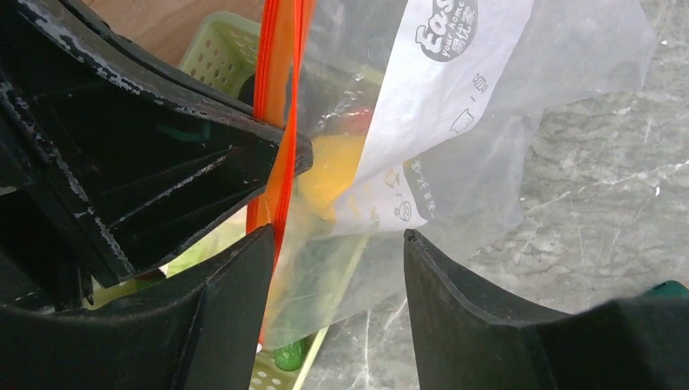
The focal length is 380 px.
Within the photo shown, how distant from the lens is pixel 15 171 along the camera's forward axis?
0.080 metres

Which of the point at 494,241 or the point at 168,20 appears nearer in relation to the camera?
the point at 494,241

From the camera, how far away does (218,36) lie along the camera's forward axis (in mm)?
345

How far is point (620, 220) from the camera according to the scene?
0.358 metres

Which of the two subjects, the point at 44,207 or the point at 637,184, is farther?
the point at 637,184

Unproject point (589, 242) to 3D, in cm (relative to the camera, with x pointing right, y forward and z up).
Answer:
(23.6, 35.9, -4.6)

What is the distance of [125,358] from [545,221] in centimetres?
38.5

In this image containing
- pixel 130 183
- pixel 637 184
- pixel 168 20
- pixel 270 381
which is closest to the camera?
pixel 130 183

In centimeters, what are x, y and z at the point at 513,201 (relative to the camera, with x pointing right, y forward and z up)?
(16.6, 36.9, -0.7)

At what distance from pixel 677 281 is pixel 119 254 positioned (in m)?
0.431

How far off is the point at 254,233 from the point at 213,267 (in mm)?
35

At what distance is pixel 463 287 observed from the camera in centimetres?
8.7

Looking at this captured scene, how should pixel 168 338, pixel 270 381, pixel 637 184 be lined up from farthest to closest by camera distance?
pixel 637 184
pixel 270 381
pixel 168 338

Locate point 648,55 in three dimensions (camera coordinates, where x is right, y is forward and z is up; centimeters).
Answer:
(30.8, 37.1, 14.1)

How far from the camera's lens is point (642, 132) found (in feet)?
1.197

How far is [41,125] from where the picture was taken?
0.280 ft

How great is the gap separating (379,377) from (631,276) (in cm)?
25.8

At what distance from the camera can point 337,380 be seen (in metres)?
0.366

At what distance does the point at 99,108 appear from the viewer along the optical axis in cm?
9.8

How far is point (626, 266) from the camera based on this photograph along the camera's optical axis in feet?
1.159

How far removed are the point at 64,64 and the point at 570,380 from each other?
11.1 centimetres
